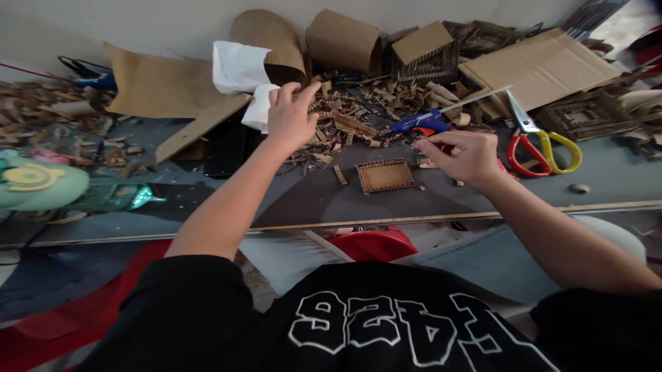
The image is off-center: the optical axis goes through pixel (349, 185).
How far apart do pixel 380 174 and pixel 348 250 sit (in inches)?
14.23

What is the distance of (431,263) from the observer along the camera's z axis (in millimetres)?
366

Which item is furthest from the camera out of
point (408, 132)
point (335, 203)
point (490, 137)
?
point (408, 132)

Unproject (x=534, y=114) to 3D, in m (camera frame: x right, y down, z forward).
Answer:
(0.387, -0.198, 0.339)

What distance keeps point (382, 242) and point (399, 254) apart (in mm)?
75

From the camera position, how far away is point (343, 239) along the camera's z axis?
0.52 m

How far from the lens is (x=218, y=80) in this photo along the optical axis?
0.34 m

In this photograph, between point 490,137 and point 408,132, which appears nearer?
point 490,137

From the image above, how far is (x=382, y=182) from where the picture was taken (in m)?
0.31

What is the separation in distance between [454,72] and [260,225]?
0.63 metres

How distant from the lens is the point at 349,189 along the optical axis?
1.023 feet

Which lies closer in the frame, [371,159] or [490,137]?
[490,137]

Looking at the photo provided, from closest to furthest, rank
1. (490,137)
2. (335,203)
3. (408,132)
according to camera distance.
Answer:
1. (490,137)
2. (335,203)
3. (408,132)

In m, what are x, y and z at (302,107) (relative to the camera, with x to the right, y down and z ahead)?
(-0.074, -0.165, 0.255)

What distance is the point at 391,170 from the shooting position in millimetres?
314

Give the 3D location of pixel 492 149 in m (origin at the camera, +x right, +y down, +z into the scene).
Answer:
(0.174, -0.059, 0.197)

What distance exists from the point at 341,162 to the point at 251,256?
376 mm

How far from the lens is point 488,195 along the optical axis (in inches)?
8.98

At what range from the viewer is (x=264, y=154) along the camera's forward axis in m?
0.24

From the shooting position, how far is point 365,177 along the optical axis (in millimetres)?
312

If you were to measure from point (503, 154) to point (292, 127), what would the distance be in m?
0.40

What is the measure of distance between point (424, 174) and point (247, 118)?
0.40 metres

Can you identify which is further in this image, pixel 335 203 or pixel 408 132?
pixel 408 132
